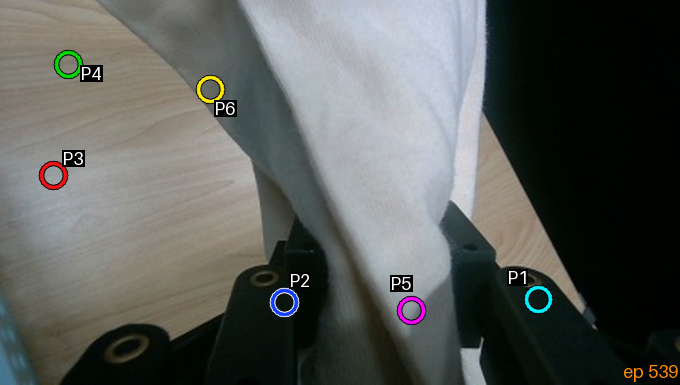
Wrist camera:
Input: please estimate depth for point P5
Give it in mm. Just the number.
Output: 65
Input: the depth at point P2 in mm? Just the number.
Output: 62
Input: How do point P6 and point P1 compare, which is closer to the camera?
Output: point P1
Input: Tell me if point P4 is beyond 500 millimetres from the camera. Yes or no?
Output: No
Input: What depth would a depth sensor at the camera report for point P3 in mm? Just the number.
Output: 230
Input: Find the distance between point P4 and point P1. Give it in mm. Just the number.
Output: 328
